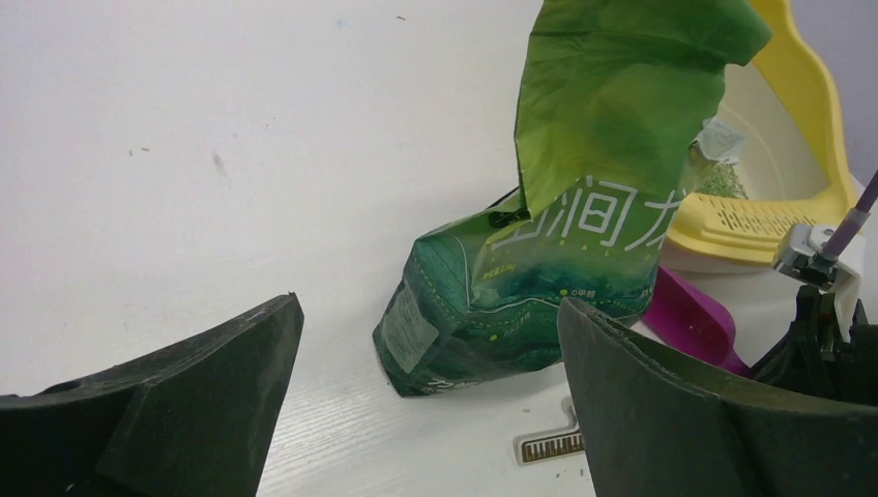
Q: Compare the magenta scoop @ (686, 318) and the bag @ (623, 85): which is nearer the fingertips?
A: the bag
